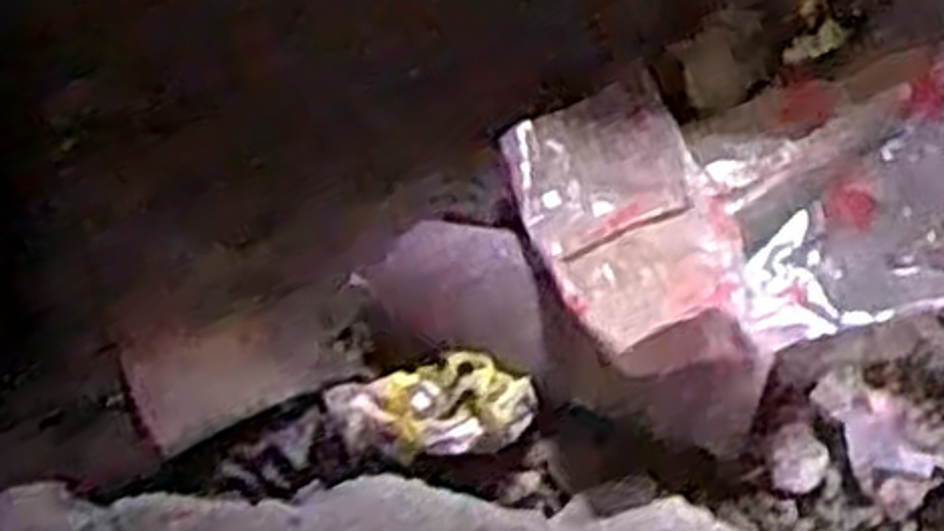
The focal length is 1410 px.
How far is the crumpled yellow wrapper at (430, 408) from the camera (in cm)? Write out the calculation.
Edges: (329, 419), (536, 396)
Actual size ≈ 8.2 cm
Apparent size = √((536 - 329)² + (419 - 396)²) = 208 px
Depth = focal length · actual size / apparent size = 1410 · 8.2 / 208 = 55.6 cm
